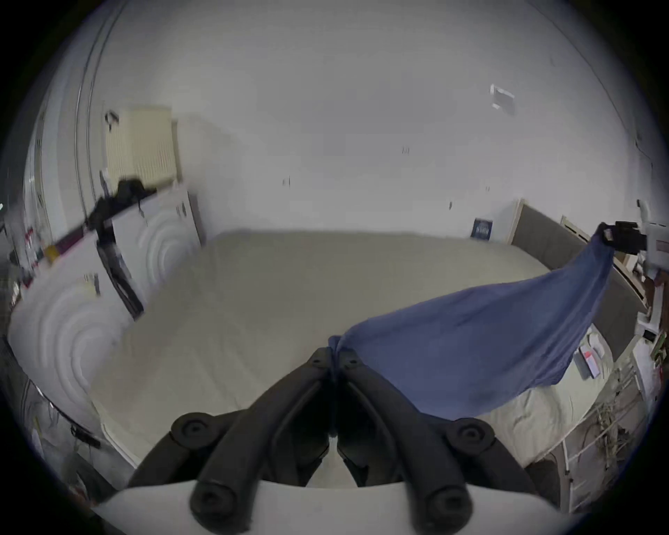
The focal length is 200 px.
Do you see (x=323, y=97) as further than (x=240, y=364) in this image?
Yes

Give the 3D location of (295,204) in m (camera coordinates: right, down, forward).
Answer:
(-0.227, -0.371, 1.091)

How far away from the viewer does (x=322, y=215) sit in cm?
113.1

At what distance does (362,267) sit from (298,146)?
0.73m

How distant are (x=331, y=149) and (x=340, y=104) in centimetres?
24.8

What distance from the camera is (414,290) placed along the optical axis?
57.3 cm

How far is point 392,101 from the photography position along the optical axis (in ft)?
2.40

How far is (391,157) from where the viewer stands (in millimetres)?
915

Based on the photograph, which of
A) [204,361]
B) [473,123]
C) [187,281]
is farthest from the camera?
[473,123]

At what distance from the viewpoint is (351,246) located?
2.515 ft

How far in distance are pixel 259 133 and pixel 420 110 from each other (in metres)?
0.85

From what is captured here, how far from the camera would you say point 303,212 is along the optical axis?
1.12 m

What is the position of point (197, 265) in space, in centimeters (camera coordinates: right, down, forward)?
(-49.2, -1.0, 60.1)

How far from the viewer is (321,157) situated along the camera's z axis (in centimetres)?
93.0

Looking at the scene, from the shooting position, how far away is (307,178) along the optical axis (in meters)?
1.00

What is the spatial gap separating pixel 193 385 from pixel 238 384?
10.9 cm

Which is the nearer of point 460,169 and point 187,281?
point 187,281

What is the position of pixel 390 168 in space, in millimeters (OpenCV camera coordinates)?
(301, -540, 954)

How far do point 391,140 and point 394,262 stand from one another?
66.7 cm

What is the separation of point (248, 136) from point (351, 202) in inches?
27.15

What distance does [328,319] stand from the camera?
474mm

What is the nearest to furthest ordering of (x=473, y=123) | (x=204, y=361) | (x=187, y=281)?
(x=204, y=361) → (x=187, y=281) → (x=473, y=123)
